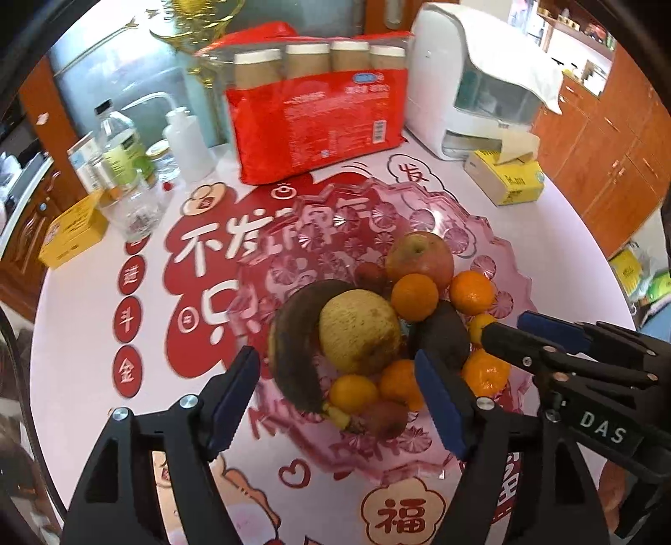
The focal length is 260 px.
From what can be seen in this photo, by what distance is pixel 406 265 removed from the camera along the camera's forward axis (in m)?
0.224

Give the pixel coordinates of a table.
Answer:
(84, 319)

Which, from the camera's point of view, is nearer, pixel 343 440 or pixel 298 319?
pixel 343 440

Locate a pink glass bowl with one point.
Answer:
(498, 263)

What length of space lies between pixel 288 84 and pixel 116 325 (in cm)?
36.6

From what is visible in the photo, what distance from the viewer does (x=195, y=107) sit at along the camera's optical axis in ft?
1.201

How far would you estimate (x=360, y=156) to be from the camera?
1.283ft

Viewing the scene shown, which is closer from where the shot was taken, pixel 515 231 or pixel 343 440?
pixel 343 440

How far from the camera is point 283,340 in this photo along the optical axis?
17.6 cm

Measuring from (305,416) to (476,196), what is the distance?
0.399 metres

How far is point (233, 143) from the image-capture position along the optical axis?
304mm

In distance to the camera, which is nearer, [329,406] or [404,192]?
[329,406]

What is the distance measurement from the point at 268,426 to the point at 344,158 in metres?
0.376

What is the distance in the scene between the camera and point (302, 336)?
0.183 meters

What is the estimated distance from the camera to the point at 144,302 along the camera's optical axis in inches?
10.12

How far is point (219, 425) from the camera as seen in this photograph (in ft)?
0.229

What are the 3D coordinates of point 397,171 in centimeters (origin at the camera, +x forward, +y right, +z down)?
(37.6, 10.1, -18.1)

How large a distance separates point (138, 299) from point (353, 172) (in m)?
0.356

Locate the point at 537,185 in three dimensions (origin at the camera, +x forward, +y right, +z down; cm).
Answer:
(32.3, 35.7, -17.4)
